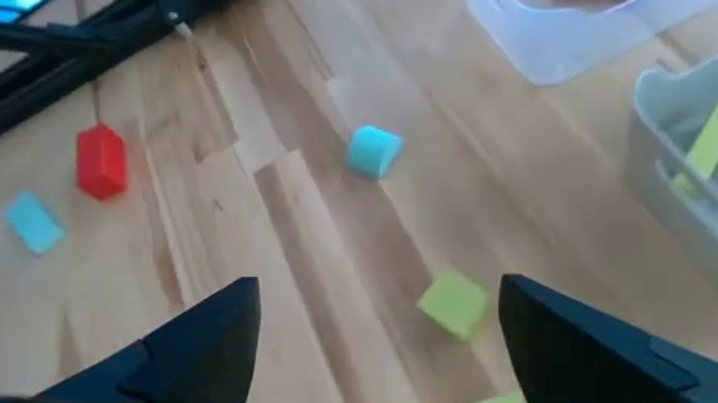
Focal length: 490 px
sideways and vertical correction to aim the gripper at the yellow-green block at (455, 298)?
=> Right by 58 millimetres and down by 93 millimetres
What forward distance along the gripper's pointing direction separates the fingertips from the small teal block at (375, 143)?
=> 266 millimetres
gripper pushed 100 millimetres where it points... still short of the yellow-green block at (455, 298)? Write 1 for yes and 0 for no.
=> 1
Is the closest approach of the TCP's axis to the small teal block at (375, 143) within 10 millimetres? Write 1 for yes and 0 for no.
=> 0
